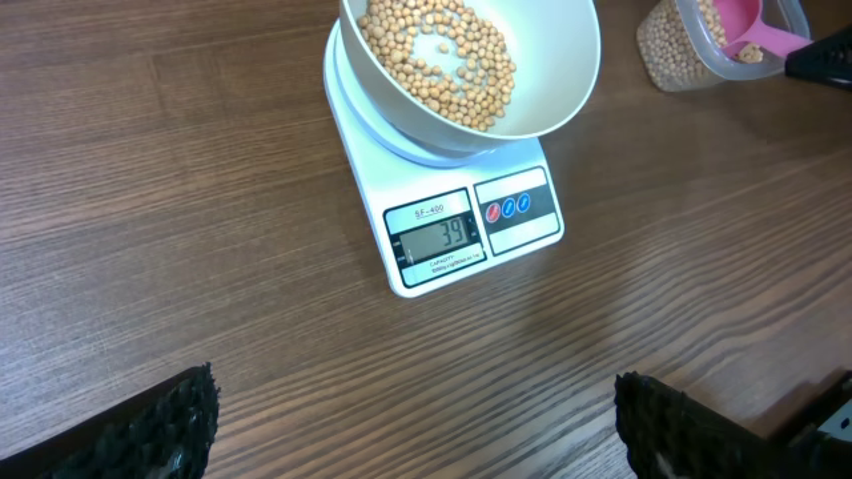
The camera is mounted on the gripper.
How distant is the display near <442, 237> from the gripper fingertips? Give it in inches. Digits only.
8
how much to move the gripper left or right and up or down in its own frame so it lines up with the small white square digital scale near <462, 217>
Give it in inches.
right by 1, then down by 2
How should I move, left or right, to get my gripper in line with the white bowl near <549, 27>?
right
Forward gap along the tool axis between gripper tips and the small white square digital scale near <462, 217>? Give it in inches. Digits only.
8
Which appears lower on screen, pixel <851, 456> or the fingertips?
pixel <851, 456>
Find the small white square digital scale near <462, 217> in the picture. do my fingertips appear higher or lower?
lower
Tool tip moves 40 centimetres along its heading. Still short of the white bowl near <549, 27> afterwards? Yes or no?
no
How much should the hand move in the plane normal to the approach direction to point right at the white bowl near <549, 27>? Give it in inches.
right by 3, then up by 3
